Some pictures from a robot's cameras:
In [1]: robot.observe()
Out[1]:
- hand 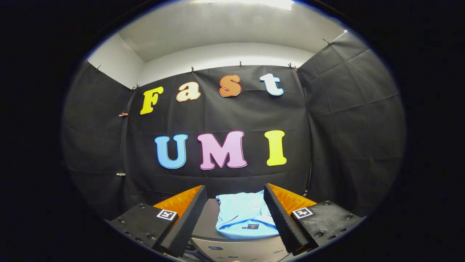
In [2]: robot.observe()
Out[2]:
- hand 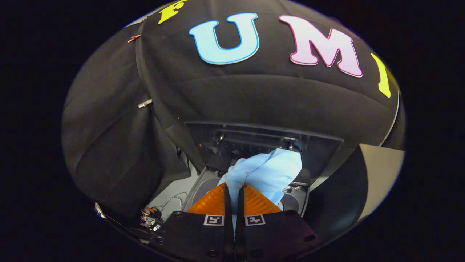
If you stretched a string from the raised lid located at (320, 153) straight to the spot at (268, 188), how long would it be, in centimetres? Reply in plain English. The distance is about 15.6 cm.
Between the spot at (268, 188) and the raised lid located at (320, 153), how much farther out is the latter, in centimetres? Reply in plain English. About 7.4 cm.
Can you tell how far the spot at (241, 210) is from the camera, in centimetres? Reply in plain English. It's about 8.1 cm away.
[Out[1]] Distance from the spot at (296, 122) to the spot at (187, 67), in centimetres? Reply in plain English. About 134.8 cm apart.
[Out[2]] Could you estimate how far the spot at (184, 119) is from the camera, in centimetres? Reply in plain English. That's 74.3 cm.
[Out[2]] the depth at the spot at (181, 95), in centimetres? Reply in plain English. The depth is 60.8 cm.
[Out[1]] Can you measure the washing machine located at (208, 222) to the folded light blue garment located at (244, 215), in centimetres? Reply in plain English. About 12.5 cm apart.
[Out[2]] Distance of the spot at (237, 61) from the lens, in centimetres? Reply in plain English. It's roughly 39.4 cm from the lens.
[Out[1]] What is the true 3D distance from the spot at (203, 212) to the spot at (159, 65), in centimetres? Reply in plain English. I get 197.8 cm.
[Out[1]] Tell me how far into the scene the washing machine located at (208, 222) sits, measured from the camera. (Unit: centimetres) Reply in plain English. I'd estimate 28.6 cm.
